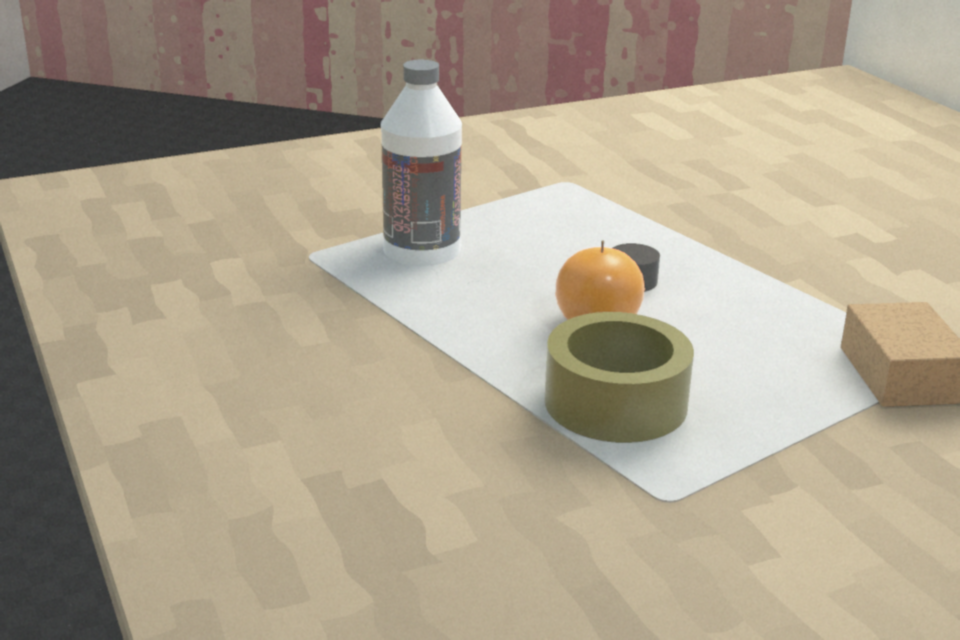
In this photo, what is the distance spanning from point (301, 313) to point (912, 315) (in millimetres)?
484

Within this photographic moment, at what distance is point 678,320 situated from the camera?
3.459 feet

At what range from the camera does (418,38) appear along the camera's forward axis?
4088mm

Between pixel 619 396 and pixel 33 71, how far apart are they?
13.654 ft

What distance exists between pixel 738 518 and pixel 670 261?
377mm

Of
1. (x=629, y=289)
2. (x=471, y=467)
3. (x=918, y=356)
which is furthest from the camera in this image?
(x=629, y=289)

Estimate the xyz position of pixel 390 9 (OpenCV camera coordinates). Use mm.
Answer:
(-284, -984, 4071)

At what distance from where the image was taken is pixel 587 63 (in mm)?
3965

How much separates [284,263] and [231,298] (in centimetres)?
7.8

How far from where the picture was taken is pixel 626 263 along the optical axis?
1008 mm

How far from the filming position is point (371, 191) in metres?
1.290

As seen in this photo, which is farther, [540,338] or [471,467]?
[540,338]

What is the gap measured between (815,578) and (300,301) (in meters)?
0.496

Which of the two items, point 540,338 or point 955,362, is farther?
point 540,338

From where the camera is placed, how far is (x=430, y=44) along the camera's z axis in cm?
408.6

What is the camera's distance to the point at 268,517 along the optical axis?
81.4 centimetres

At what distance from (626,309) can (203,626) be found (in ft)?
1.406

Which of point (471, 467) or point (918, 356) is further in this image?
point (918, 356)

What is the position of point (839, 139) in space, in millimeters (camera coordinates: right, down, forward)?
(405, -203, 1448)

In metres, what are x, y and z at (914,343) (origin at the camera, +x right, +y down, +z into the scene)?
(0.319, 0.017, 0.944)

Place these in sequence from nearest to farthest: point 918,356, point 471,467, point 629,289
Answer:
1. point 471,467
2. point 918,356
3. point 629,289

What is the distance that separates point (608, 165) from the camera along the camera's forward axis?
1364 millimetres

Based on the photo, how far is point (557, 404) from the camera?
35.76 inches
